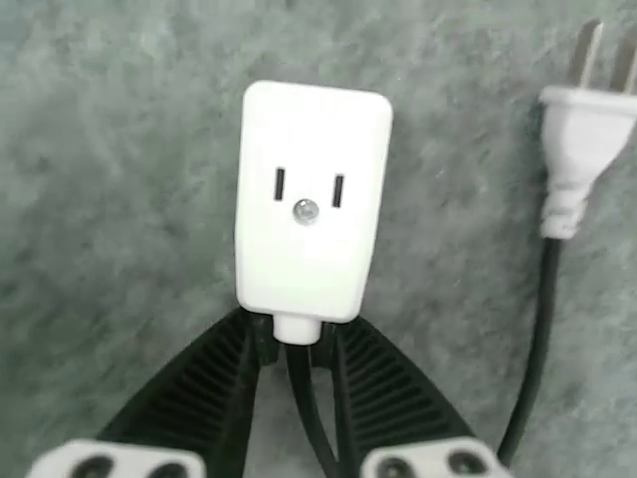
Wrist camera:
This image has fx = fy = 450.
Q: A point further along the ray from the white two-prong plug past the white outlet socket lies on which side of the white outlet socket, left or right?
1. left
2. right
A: 1
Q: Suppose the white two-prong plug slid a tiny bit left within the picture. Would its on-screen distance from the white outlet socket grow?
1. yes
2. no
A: 2
